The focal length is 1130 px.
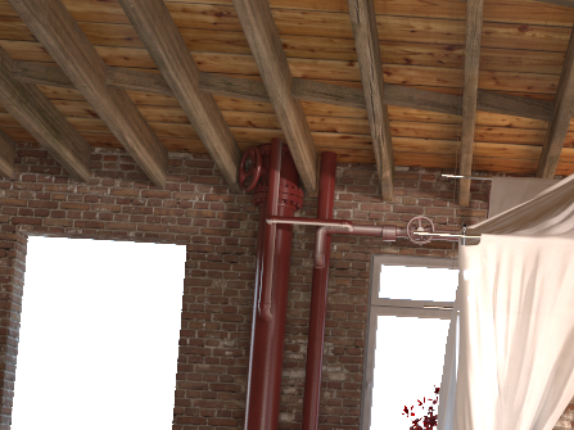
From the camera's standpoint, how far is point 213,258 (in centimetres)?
898

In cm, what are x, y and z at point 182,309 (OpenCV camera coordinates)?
(-79, 73, 892)

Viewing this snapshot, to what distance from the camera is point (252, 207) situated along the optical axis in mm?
9035

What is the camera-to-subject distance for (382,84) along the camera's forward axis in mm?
7247

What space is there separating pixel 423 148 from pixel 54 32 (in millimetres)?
2878

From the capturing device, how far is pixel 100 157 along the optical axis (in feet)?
30.5

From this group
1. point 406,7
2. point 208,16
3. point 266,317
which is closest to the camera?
point 406,7

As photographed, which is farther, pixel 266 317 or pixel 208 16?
pixel 266 317

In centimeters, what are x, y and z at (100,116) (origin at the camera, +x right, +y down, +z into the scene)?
(-117, -61, 779)

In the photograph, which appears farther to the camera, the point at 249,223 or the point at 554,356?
the point at 249,223

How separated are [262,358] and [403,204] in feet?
5.35

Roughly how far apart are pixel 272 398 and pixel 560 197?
3519 mm

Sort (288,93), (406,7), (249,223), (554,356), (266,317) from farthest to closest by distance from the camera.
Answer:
(249,223), (266,317), (288,93), (406,7), (554,356)

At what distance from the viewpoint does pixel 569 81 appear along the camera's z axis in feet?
21.0

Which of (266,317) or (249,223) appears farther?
(249,223)

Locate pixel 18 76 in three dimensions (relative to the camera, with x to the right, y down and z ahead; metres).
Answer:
(-1.66, -0.84, 7.77)

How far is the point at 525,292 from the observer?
5.12m

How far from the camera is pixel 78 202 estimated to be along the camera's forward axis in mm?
9233

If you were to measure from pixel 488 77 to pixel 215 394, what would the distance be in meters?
3.26

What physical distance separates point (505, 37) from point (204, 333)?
138 inches

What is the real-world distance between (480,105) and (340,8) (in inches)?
51.3

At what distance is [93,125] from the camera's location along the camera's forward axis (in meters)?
8.81

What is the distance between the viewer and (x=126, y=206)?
9178 mm
